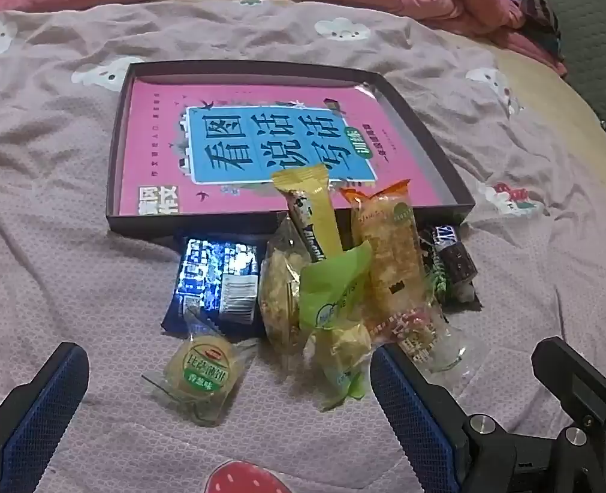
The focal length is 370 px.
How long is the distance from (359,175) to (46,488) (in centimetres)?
33.8

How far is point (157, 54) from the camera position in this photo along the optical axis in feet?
1.265

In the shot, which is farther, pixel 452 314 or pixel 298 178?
pixel 452 314

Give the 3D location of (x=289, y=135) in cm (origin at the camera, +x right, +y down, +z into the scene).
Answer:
(-1.1, -10.6, 34.5)

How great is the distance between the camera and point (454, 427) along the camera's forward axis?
74mm

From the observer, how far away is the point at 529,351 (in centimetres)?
25.5

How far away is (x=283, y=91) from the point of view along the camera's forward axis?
39.6cm

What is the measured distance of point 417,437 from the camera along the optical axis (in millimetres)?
83

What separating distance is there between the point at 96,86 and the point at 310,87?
24.3 cm

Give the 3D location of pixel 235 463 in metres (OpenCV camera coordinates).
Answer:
(-0.032, 0.118, 0.174)

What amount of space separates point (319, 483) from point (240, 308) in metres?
0.113

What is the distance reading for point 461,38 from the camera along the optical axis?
0.916 metres

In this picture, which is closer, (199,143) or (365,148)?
(199,143)

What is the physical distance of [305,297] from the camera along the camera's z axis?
17.3 cm

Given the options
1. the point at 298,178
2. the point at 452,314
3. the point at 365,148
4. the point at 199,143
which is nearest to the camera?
the point at 298,178

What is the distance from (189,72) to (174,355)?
0.307 metres

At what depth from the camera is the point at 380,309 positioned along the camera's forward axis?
220 mm
